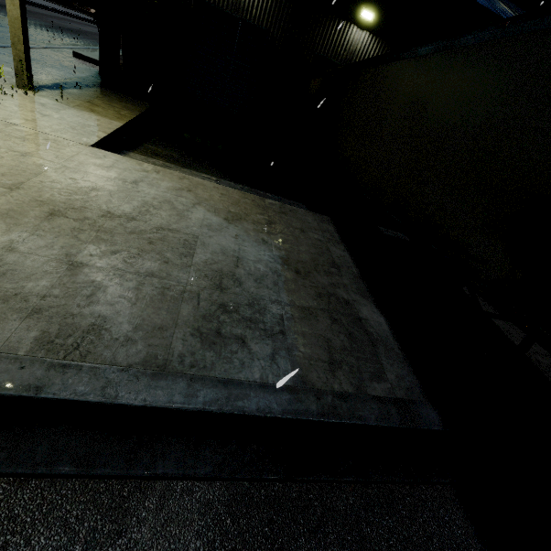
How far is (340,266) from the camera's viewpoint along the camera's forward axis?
542 centimetres

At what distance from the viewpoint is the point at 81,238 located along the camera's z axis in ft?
12.2

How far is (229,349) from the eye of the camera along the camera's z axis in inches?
122

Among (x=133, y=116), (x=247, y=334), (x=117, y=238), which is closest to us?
(x=247, y=334)

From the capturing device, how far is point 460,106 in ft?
13.0

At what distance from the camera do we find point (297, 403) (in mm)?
2815

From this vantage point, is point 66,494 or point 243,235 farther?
point 243,235

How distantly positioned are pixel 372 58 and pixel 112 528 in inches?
368

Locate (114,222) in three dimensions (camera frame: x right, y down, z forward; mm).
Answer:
(-2285, -748, 4192)

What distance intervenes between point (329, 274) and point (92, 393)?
3.73 m

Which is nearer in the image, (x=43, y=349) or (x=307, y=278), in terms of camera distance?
(x=43, y=349)

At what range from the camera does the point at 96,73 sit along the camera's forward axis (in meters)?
11.9

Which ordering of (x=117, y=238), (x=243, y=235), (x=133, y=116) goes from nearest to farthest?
(x=117, y=238) → (x=243, y=235) → (x=133, y=116)

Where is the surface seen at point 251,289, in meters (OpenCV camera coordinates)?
(-0.33, 0.19, 4.01)

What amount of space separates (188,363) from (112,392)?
0.65m

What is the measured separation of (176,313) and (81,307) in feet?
2.87

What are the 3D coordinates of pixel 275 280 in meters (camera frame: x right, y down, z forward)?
(-0.01, 0.08, 4.37)

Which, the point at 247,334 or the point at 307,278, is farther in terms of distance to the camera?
the point at 307,278

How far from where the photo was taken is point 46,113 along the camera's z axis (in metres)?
6.59

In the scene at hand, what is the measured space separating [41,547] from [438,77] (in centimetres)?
678

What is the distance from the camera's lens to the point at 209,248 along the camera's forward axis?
4.46m

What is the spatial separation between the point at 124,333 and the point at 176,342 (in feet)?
1.57

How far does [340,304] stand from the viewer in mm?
4431
